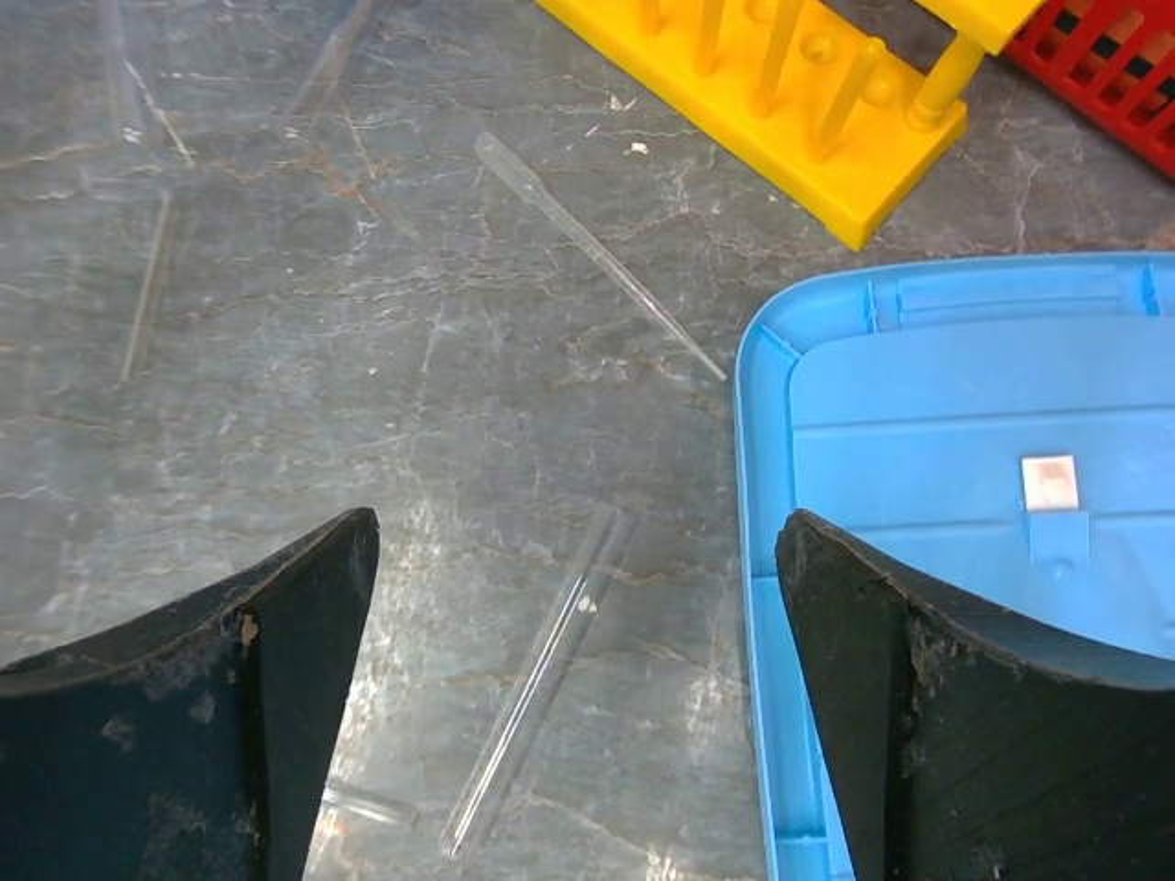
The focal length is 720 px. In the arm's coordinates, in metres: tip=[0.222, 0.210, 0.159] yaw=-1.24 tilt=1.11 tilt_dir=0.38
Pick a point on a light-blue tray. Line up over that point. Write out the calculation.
Light-blue tray: pixel (900, 386)
Where the gripper would land: (611, 565)
Offset right in the picture ~ 0.119 m
Offset up in the picture ~ 0.069 m
Picture right, in the arm's axes = (cos(yaw), sin(yaw)) = (cos(-1.24), sin(-1.24)) = (0.325, -0.946)
Picture up, in the arm's axes = (-sin(yaw), cos(yaw)) = (0.946, 0.325)
Move = offset right * picture right + offset up * picture up = 0.119 * (0.325, -0.946) + 0.069 * (0.946, 0.325) = (0.104, -0.090) m
Goal = tip + move = (0.222, 0.210) + (0.104, -0.090) = (0.326, 0.120) m
Length of the move = sqrt(0.104**2 + (-0.090)**2) = 0.138 m
Lined up before moving (within 0.02 m)? 0.138 >= 0.02, so no
